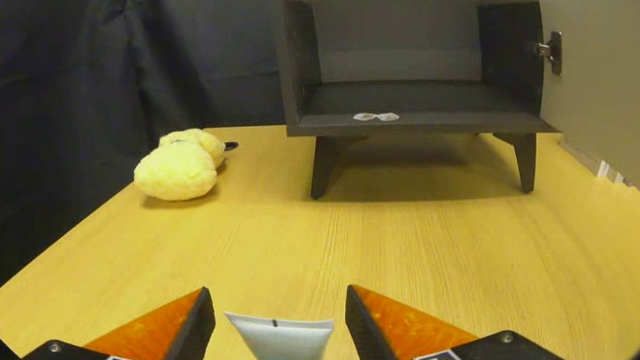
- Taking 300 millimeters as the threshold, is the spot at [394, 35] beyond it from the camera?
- Yes.
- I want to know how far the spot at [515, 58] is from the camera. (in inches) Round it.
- About 15 inches.
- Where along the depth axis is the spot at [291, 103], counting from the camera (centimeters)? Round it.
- About 34 centimeters.
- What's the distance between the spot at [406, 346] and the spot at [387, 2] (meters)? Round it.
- About 0.61 meters.
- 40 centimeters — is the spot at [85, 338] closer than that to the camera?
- Yes.
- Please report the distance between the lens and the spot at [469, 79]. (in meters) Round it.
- About 0.56 meters.
